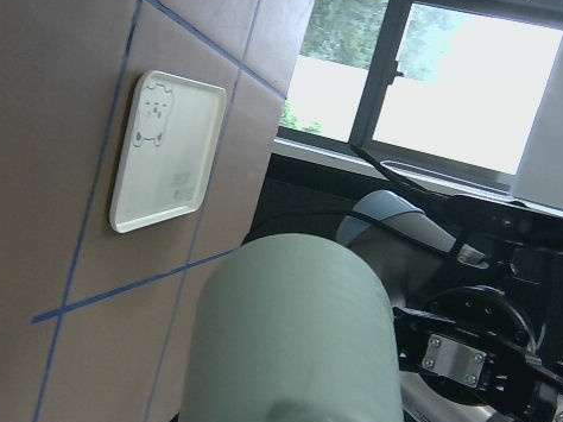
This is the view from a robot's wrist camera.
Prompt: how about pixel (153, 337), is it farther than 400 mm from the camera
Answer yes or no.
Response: yes

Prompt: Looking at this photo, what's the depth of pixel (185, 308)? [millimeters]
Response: 1129

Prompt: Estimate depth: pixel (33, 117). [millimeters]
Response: 522

